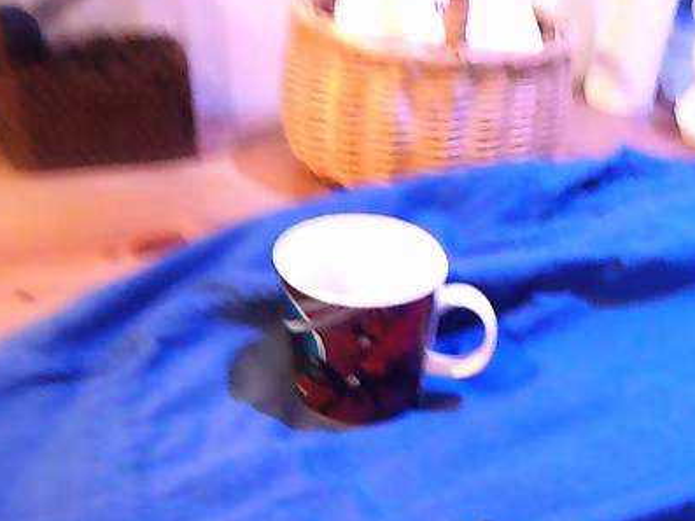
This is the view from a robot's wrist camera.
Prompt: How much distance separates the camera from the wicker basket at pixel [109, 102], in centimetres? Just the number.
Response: 58.8

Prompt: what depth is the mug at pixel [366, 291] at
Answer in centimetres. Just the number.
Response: 36.2

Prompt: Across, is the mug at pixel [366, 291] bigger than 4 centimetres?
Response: yep

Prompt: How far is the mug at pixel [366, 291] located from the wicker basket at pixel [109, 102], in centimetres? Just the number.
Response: 34.9

